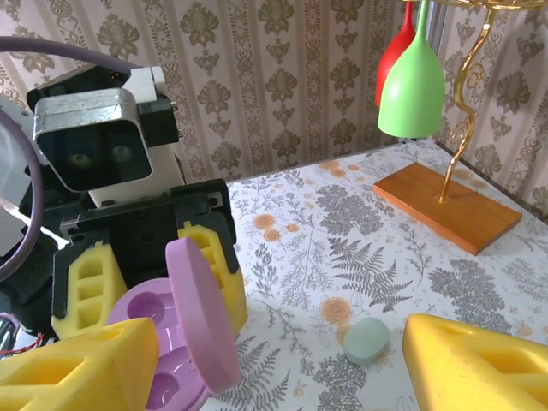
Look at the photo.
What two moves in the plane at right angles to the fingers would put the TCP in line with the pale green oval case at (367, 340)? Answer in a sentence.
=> Getting the TCP in line with the pale green oval case at (367, 340) takes 4.2 inches to the right and 9.3 inches down.
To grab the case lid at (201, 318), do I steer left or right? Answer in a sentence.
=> Relative to my fingers, the case lid at (201, 318) is on my left.
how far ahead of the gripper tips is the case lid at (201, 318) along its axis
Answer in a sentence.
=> Projected onto the approach axis, the distance from the fingertips to the case lid at (201, 318) comes to 0.6 inches.
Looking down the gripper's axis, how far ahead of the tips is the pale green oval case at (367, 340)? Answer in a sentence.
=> Measured along the approach axis, the fingertips are short of the pale green oval case at (367, 340) by 8.5 inches.
